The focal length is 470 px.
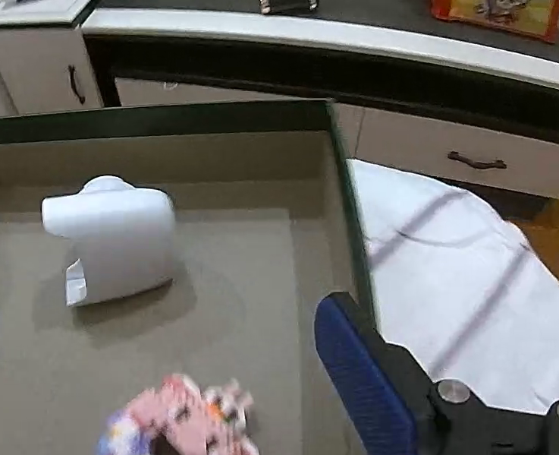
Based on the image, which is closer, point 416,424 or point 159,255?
point 416,424

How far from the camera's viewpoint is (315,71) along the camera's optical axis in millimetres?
935

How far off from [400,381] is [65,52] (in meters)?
1.083

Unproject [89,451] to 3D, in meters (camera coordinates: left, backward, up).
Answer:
(0.072, -0.168, -0.096)

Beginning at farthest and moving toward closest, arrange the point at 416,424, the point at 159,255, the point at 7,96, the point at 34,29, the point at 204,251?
the point at 7,96, the point at 34,29, the point at 204,251, the point at 159,255, the point at 416,424

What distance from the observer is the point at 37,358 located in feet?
0.619

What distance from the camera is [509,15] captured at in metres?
0.890

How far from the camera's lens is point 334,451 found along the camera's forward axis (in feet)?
0.579

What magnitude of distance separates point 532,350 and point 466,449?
16.6cm

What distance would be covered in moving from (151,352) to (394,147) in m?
0.922

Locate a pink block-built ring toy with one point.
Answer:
(180, 452)

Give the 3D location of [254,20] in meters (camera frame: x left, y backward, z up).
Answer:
(0.037, -0.896, 0.420)

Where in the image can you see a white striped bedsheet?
(488,323)

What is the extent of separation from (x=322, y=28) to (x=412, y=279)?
0.781 m

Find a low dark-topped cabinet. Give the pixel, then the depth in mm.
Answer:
[351, 11], 931 mm

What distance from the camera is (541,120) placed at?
0.931 metres

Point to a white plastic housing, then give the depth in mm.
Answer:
(120, 251), 191 mm

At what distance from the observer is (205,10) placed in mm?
922

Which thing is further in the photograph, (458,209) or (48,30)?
(48,30)

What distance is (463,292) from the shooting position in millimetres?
220

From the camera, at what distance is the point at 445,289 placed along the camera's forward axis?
22.2 cm
